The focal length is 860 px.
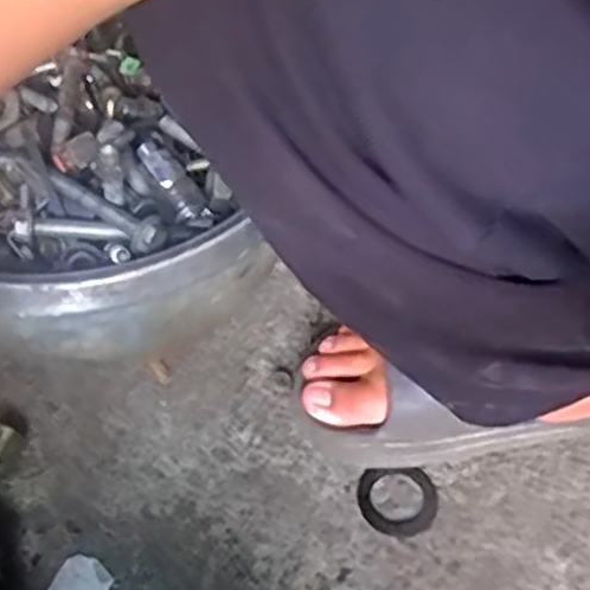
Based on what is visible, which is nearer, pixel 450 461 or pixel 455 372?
pixel 455 372

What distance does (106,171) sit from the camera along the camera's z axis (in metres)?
0.489

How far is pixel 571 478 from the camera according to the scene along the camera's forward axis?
1.999 feet

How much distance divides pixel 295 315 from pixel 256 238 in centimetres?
17.4

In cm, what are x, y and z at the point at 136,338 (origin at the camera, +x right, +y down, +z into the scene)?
(-10.8, 2.9, 57.6)

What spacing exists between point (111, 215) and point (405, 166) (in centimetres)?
27.6

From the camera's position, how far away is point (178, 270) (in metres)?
0.488

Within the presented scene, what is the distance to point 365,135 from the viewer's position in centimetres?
26.7

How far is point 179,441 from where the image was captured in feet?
1.988

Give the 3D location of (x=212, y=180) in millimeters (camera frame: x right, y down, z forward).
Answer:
(-53, -72, 544)

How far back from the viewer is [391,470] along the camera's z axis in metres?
0.598

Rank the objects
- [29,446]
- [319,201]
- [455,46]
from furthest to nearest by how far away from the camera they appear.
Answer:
[29,446] > [319,201] > [455,46]

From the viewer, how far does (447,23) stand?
0.248 metres

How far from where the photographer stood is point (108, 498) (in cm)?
57.8

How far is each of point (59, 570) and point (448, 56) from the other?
1.420ft

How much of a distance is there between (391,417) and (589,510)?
0.493 ft

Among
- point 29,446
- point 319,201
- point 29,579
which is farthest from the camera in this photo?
point 29,446

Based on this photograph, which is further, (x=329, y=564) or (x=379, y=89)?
(x=329, y=564)

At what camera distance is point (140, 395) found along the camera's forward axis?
62.5 centimetres

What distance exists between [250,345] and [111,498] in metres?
0.157

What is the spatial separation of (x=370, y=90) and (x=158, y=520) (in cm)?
39.6

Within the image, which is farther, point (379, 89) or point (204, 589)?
point (204, 589)

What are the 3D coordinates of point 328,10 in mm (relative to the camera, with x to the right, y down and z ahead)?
(9, -79, 243)
